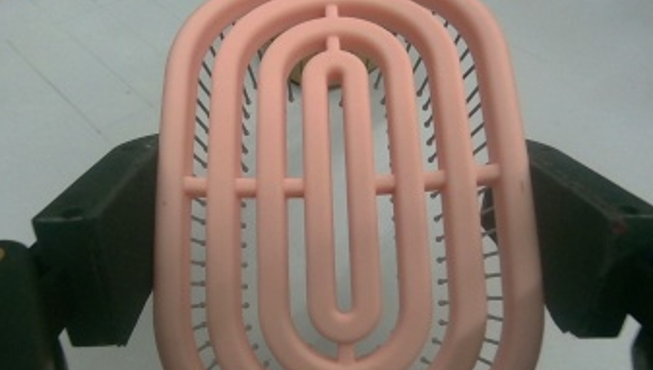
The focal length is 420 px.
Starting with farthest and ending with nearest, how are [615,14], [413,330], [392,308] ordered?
[615,14]
[392,308]
[413,330]

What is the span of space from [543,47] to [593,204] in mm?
270

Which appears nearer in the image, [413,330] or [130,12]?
[413,330]

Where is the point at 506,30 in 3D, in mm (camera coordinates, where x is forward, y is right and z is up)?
(305, 129, 111)

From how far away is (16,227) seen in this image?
0.556 feet

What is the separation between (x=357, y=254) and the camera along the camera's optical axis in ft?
0.25

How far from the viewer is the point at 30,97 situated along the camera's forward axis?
0.22 metres

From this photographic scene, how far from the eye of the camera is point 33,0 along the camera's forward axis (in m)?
0.27

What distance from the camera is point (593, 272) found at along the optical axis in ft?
0.23

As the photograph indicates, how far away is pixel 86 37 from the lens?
0.828 ft

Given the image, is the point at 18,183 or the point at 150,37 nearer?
the point at 18,183

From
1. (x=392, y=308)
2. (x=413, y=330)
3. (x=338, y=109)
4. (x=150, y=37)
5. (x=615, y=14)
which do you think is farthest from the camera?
(x=615, y=14)

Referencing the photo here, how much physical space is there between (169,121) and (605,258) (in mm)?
78

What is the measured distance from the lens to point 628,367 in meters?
0.16

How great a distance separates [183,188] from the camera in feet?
0.25

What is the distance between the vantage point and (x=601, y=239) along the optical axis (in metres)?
0.07

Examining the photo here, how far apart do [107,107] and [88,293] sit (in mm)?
182

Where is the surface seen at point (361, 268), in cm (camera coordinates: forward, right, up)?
(7.7, 0.6, -1.5)

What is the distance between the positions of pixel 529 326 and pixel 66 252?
78 millimetres

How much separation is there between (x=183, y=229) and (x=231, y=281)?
0.52 inches

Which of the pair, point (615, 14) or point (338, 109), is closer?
point (338, 109)

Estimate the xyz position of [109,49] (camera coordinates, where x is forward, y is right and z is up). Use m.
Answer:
(0.248, -0.131, 0.082)
